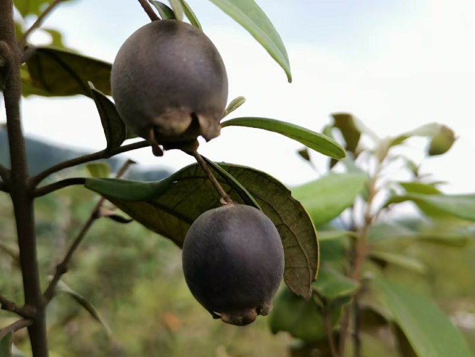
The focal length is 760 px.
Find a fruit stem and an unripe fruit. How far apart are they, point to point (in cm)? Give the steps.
Fruit stem: pixel (212, 178), depth ≈ 9.4 cm
Unripe fruit: pixel (170, 85), depth ≈ 8.1 cm
Offset in the image plane ≈ 1.1 cm
Depth offset = 9.4 - 8.1 = 1.3 cm
Distance = √(offset in the image plane² + depth offset²) = √(1.1² + 1.3²) = 1.7 cm
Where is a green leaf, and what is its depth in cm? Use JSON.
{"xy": [201, 197], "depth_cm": 10.7}
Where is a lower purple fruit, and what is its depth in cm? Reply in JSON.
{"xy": [233, 262], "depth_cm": 8.7}
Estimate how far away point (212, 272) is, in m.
0.09
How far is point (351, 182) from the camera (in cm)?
14.8
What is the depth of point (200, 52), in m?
0.08
